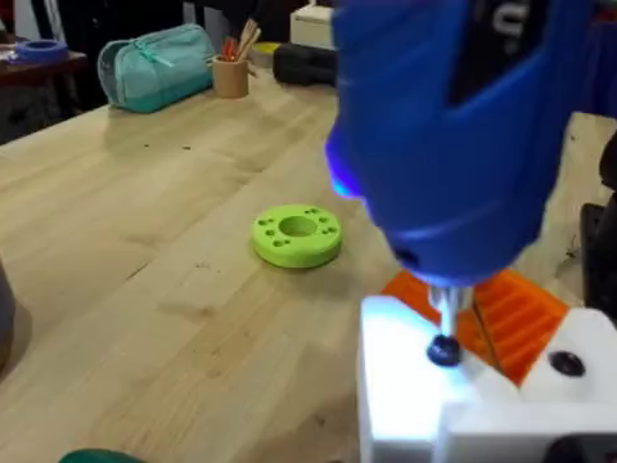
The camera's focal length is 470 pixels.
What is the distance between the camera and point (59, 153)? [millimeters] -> The distance between the lens and point (59, 153) is 606 millimeters.
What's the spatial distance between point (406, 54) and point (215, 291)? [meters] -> The direct distance between point (406, 54) and point (215, 291) works out to 0.350 meters.
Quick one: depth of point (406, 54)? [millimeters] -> Relative to the camera, point (406, 54) sits at a depth of 85 millimeters.
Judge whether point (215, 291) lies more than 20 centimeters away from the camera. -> Yes.
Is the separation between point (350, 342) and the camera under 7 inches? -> No.
